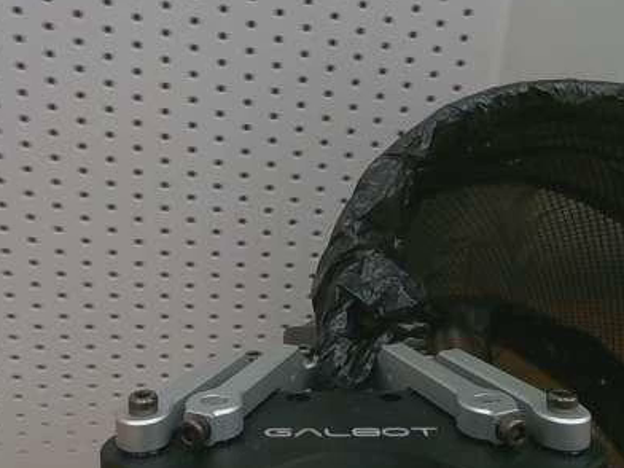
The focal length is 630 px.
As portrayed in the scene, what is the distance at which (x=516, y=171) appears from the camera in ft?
0.86

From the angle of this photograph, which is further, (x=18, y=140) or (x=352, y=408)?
(x=18, y=140)

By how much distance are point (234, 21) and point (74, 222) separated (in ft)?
0.53

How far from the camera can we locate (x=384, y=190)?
200 millimetres

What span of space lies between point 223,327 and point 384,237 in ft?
0.89

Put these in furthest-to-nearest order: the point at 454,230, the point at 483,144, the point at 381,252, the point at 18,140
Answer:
1. the point at 18,140
2. the point at 454,230
3. the point at 483,144
4. the point at 381,252

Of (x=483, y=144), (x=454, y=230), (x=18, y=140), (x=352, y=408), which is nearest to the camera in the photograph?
(x=352, y=408)

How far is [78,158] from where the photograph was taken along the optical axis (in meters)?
0.38

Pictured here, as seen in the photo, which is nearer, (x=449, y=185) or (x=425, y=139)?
(x=425, y=139)

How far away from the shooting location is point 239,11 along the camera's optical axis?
36.5cm

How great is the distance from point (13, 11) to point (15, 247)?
0.482 feet

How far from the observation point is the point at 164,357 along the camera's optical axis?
44.7 centimetres

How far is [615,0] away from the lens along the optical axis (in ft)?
3.00

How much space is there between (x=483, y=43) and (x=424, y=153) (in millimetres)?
216

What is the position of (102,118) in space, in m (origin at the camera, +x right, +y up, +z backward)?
(-0.128, 0.070, -0.376)

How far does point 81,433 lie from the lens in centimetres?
45.9

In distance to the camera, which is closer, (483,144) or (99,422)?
(483,144)

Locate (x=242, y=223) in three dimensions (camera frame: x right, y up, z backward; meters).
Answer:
(-0.046, 0.007, -0.418)

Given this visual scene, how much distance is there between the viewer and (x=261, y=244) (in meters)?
0.42

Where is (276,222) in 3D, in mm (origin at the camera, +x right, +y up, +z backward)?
(-24, 8, -419)

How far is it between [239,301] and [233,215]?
0.06 metres

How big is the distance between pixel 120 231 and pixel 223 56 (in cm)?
13.1

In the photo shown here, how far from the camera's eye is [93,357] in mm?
437
